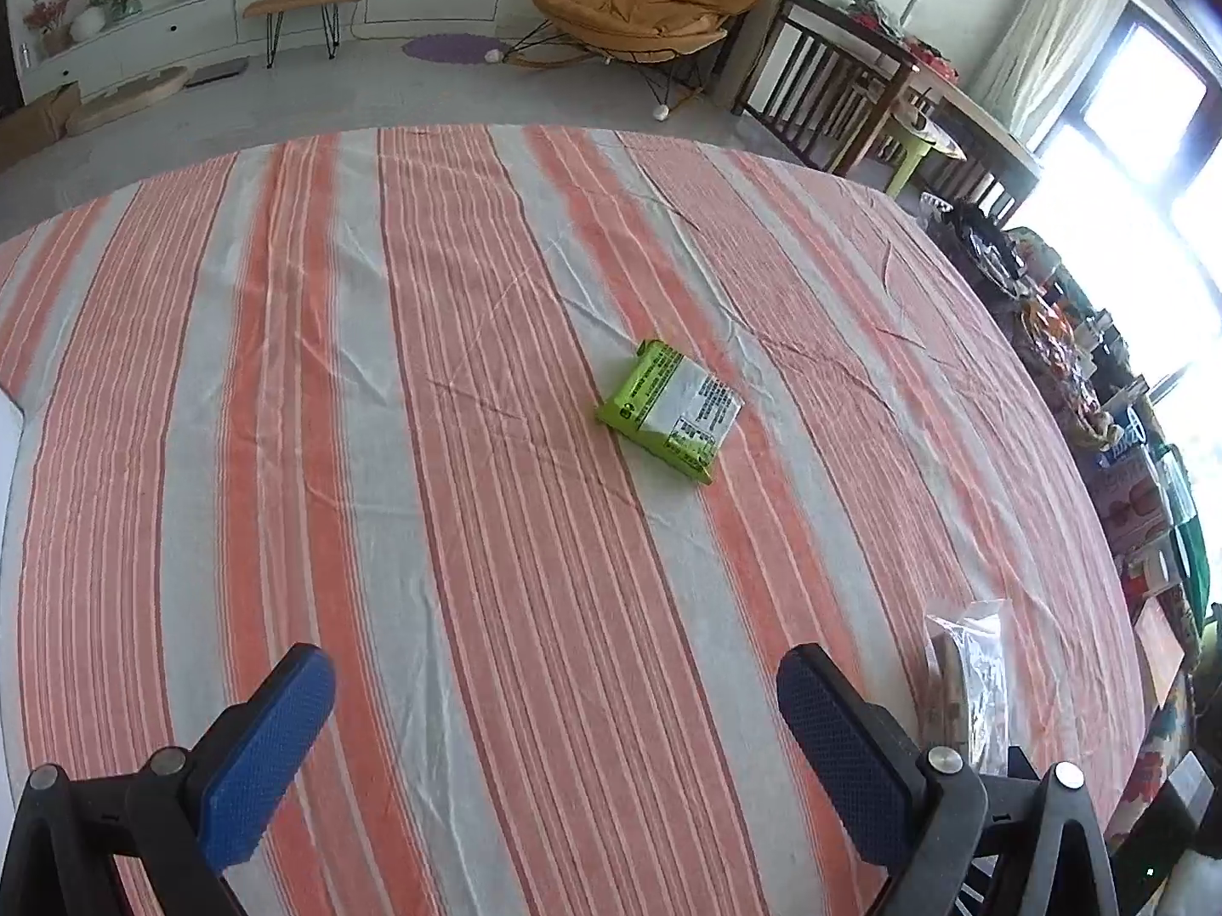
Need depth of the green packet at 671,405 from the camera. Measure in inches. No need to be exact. 9 inches
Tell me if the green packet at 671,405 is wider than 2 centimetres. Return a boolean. True
